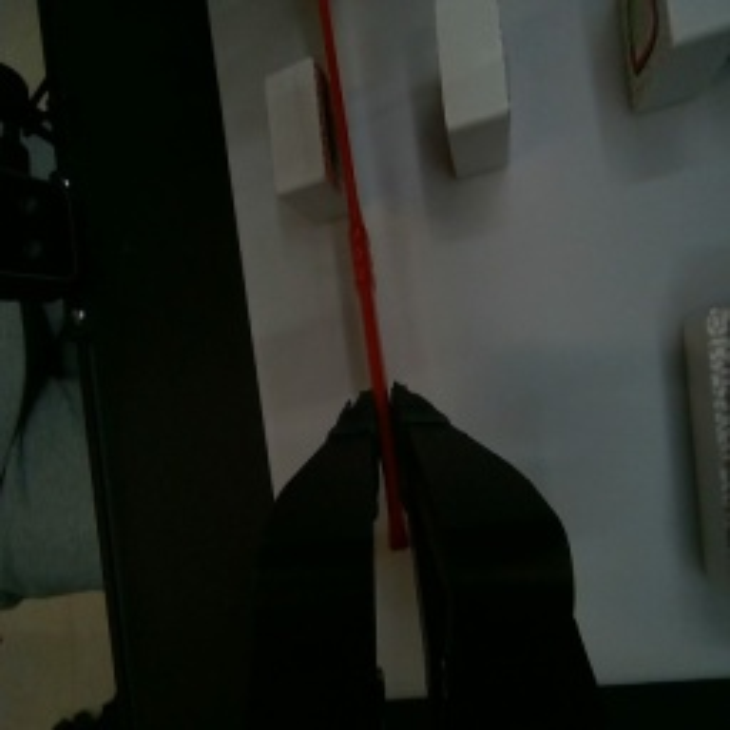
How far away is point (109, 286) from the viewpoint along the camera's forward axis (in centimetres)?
24.1

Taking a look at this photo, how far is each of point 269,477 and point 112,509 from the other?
0.309 feet

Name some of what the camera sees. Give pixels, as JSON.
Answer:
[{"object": "blade", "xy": [363, 266]}]

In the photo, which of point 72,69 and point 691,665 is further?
point 72,69

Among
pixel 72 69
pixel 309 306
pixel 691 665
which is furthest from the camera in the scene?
pixel 72 69

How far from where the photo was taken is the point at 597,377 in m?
0.168

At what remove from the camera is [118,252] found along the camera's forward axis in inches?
9.47

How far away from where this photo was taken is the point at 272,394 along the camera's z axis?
8.22 inches

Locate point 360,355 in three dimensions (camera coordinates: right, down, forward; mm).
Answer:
(-3, -3, 197)

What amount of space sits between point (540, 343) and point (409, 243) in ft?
0.203

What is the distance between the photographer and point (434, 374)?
0.613ft

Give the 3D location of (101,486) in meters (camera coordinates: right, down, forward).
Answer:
(-0.141, 0.049, 0.236)

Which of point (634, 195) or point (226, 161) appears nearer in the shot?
point (634, 195)

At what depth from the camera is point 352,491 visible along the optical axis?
0.088m

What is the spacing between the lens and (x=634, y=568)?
0.527ft

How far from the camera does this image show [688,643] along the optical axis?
6.07 inches

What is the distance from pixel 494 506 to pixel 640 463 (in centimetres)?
11.3

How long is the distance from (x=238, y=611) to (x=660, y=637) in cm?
17.2
